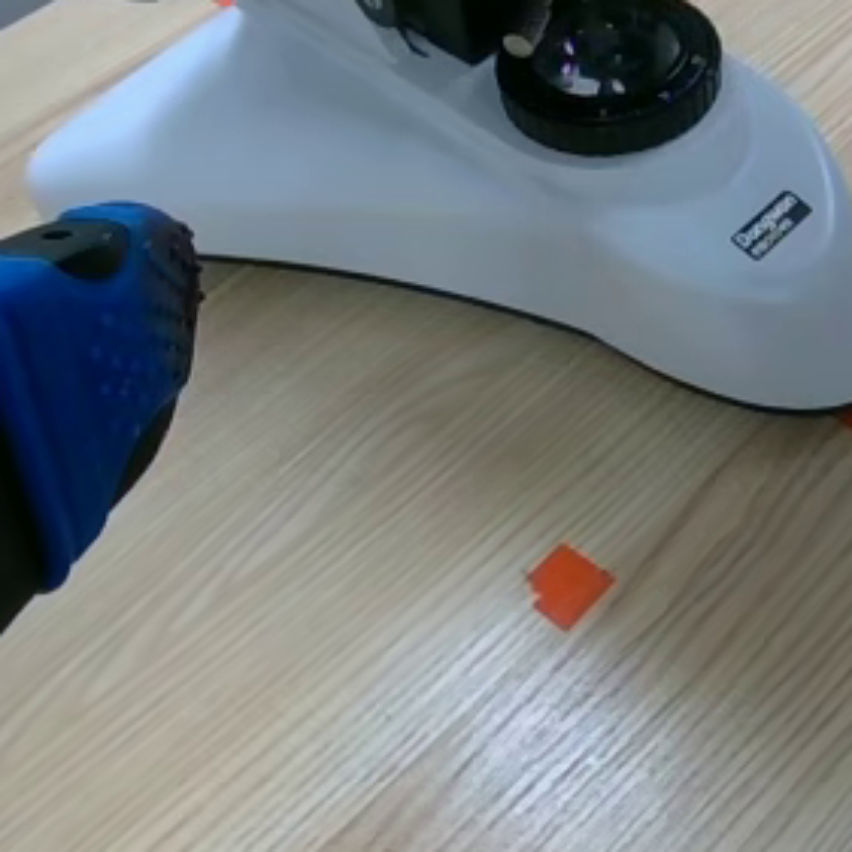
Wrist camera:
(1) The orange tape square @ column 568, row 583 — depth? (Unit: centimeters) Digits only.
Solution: 32.7
